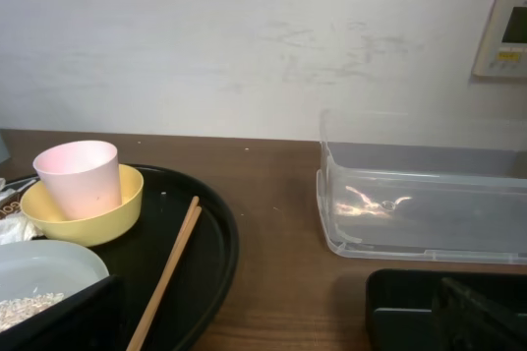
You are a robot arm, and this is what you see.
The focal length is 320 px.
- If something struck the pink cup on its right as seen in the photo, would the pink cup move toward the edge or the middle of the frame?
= the edge
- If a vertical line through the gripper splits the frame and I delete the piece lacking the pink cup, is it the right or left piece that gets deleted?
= right
